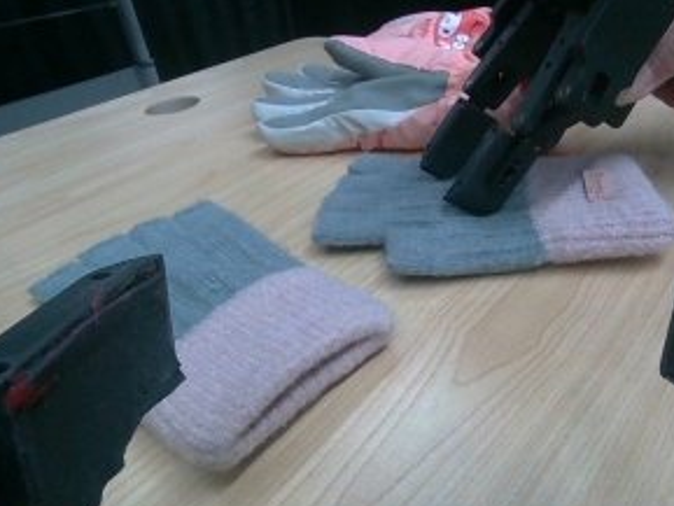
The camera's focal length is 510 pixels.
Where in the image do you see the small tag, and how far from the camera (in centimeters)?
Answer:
595,185, 22.3 cm
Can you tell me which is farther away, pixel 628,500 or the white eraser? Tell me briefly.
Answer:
There isn't a white eraser in this view.
